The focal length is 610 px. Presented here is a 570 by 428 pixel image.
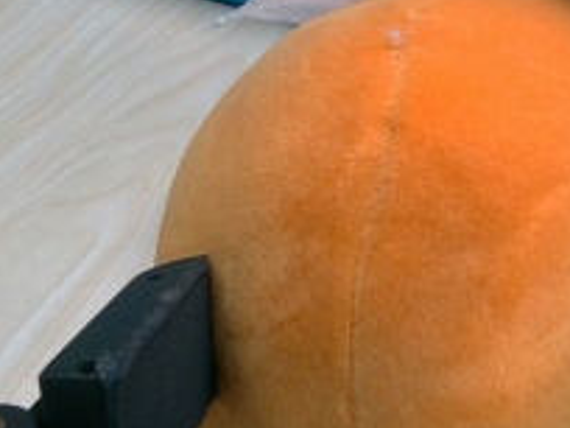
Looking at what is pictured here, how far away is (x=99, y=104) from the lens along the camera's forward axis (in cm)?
25.6

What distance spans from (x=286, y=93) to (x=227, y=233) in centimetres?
2.3

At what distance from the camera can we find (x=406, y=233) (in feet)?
0.261

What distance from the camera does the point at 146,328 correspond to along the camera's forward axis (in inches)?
2.84

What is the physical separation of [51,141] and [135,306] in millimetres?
177

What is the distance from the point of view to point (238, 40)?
300 millimetres

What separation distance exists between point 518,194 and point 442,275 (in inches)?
0.60

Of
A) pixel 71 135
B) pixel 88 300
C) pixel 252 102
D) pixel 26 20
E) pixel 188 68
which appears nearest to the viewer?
pixel 252 102

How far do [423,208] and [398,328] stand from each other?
0.054 ft

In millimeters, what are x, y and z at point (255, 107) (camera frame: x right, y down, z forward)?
(-4, -16, 98)

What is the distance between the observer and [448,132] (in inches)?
3.21

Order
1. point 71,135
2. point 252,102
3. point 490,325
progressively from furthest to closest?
point 71,135, point 252,102, point 490,325

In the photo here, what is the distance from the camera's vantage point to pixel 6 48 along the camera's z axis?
0.283 metres

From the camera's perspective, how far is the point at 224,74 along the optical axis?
0.911 ft

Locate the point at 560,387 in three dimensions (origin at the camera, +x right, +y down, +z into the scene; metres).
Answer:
(0.037, 0.023, 0.076)

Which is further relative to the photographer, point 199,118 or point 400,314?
point 199,118

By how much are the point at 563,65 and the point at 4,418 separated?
85 mm

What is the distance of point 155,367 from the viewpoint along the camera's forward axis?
0.072 m

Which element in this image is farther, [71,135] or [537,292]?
[71,135]

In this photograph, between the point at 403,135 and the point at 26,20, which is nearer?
the point at 403,135

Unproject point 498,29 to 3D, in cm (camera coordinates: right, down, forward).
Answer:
(3.2, -2.8, 8.9)

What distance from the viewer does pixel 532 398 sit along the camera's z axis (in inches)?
2.95

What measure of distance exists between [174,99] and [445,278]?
0.203 meters
